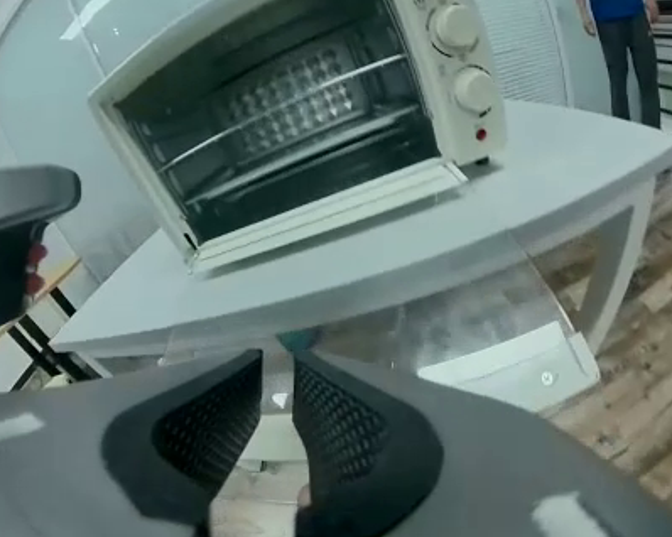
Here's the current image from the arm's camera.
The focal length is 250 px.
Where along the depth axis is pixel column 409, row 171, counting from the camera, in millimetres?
Depth: 264 mm.

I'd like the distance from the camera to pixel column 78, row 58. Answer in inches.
Around 23.0 in.

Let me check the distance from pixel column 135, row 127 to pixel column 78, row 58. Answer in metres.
I get 1.399 m.

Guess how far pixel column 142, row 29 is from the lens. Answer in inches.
Depth: 23.9 in.

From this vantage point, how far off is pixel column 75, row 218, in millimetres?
The depth is 1130 mm.

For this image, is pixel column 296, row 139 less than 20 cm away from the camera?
No

